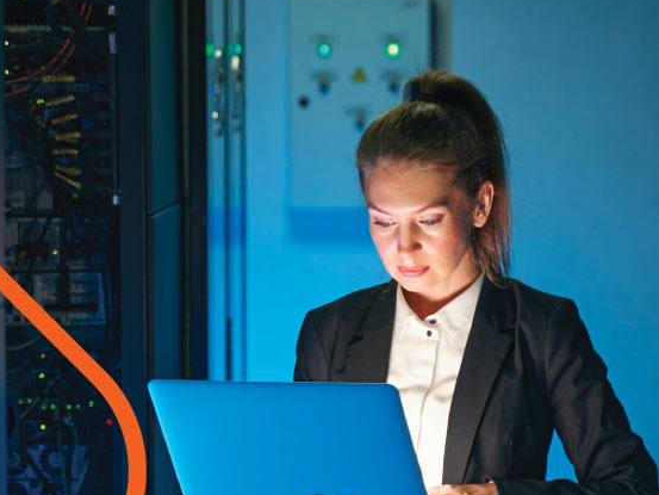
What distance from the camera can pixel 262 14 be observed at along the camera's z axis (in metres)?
4.93

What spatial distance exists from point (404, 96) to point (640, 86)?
290cm

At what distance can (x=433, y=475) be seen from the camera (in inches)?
80.0

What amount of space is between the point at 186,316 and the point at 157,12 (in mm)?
742

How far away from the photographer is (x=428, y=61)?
16.1 feet

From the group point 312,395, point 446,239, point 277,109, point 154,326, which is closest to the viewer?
point 312,395

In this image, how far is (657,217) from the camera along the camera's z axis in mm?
4958

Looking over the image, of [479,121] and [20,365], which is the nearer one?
[479,121]

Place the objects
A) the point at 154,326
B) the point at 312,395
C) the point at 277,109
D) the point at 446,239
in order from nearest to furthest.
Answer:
the point at 312,395 < the point at 446,239 < the point at 154,326 < the point at 277,109

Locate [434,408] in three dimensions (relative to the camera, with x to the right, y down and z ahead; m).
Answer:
(0.15, 0.23, 2.06)

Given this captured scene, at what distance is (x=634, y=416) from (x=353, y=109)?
142cm

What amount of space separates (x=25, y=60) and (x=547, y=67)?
2.32m

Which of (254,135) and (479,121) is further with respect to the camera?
(254,135)

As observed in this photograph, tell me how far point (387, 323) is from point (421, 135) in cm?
27

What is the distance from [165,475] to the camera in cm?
317

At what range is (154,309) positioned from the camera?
296 cm

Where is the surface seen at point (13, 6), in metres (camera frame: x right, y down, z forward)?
(-0.67, -0.51, 3.11)

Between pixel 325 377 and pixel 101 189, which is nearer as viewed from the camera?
pixel 325 377

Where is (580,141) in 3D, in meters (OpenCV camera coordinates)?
(0.85, -0.36, 4.95)

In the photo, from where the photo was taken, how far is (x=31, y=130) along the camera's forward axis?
3.11 m

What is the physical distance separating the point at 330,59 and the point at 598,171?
985 mm

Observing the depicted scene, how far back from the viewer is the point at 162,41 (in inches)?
123

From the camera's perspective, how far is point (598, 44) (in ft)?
16.2
